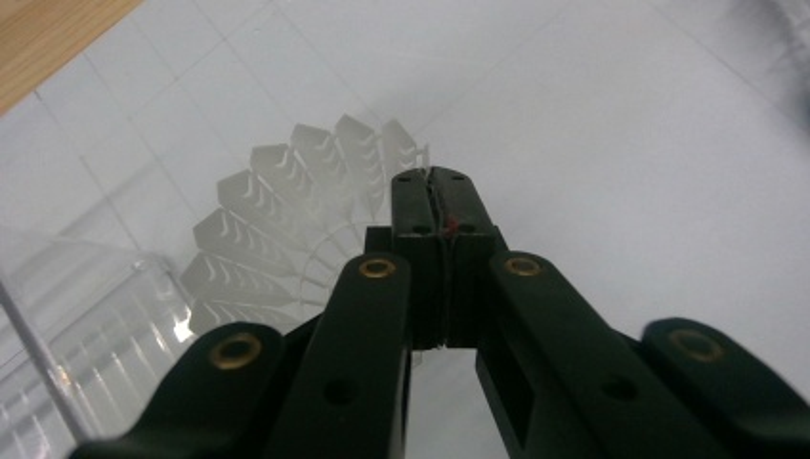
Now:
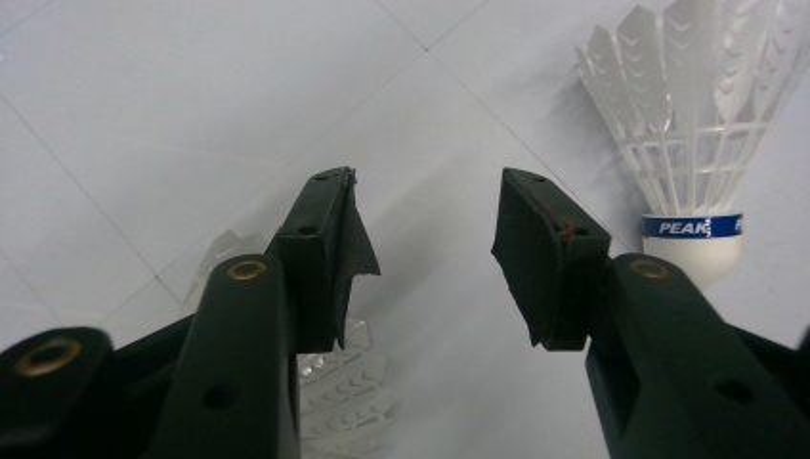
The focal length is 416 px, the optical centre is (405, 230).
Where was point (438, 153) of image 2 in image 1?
[620, 53]
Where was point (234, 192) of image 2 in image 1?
[456, 86]
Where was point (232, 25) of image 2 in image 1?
out of view
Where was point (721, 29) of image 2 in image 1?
out of view
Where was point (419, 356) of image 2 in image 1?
[607, 208]
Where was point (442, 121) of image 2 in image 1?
[623, 27]
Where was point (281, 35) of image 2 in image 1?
out of view
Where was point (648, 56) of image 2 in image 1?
out of view
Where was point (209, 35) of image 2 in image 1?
out of view
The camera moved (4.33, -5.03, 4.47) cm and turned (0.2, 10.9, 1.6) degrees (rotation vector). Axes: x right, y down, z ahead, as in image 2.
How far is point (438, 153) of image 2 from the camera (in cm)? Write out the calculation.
In image 1: (620, 53)
Lens distortion: small
Without the rotation = (620, 53) rotated by (-0.2, -10.9, -1.6) degrees = (523, 63)
Shift in y = 63 − 153 = -90 px
Pixels from centre = 63 − 230 = -167 px
Depth = (focal length × move down − pixels from centre × move ahead) / shift = (416 × (-5.03) − (-167) × 4.47) / (-90) = (-2092.48 − (-746.49)) / (-90) = -1345.99 / (-90) = 15.0 cm
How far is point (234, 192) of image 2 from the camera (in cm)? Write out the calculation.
In image 1: (456, 86)
Lens distortion: small
Without the rotation = (456, 86) rotated by (-0.2, -10.9, -1.6) degrees = (373, 88)
Shift in x = 373 − 234 = 139 px
Pixels from centre = 373 − 405 = -32 px
Depth = (focal length × move right − pixels from centre × move ahead) / shift = (416 × 4.33 − (-32) × 4.47) / 139 = (1801.28 − (-143.04)) / 139 = 1944.32 / 139 = 14.0 cm
